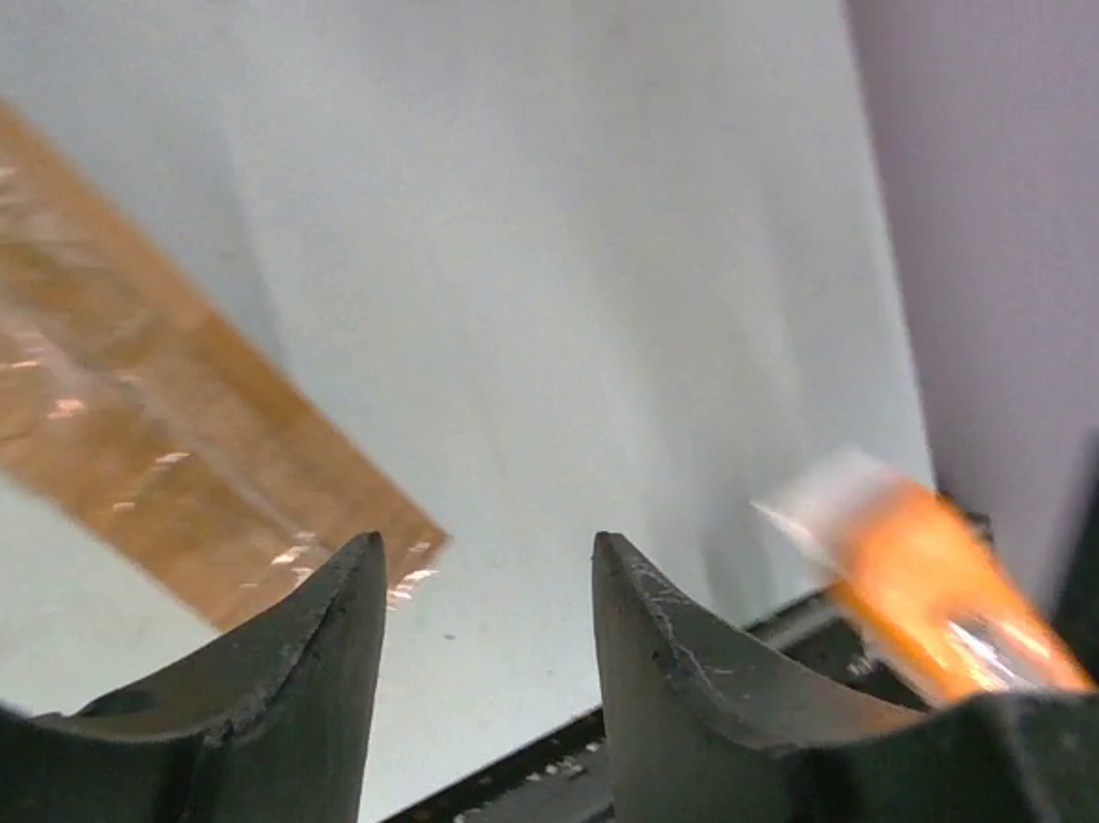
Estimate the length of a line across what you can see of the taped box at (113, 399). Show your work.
Real span ≈ 7.6 cm
Edge pixels: (28, 488), (208, 303)
Apparent span = √((208 - 28)² + (488 - 303)²) = 258 px
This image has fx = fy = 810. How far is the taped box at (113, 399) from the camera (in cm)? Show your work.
Depth = focal length · real span / apparent span = 810 · 7.6 / 258 = 23.9 cm
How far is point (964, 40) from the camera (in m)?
0.652
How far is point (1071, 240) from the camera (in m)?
0.628
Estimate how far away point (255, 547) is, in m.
0.255
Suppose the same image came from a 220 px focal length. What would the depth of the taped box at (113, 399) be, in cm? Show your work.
Depth = focal length · real span / apparent span = 220 · 7.6 / 258 = 6.5 cm
